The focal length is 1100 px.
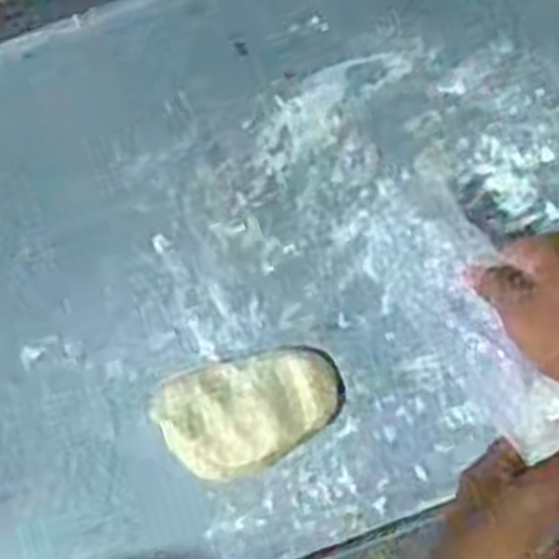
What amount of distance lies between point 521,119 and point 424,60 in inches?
2.91

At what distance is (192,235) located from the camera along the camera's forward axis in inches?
27.81

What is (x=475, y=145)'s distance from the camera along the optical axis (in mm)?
703

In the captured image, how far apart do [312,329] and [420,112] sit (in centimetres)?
15.8

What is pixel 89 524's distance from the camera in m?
0.663

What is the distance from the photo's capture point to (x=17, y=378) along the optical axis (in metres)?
0.686

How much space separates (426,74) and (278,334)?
0.639ft

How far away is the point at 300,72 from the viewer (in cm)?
72.3

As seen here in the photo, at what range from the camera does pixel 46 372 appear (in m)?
0.686

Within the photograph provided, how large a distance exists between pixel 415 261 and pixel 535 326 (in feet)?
0.549

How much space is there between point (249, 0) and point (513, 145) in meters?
0.198

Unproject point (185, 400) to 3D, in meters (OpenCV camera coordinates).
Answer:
(-0.055, 0.071, 0.652)

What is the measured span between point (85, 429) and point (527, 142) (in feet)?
1.080

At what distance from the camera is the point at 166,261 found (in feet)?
2.304

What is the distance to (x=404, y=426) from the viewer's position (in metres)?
0.662

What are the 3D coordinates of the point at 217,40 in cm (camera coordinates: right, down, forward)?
(-4.1, -15.7, 73.1)

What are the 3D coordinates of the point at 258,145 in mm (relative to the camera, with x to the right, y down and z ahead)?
(-13, -87, 717)

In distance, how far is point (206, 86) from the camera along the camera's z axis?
0.729 metres
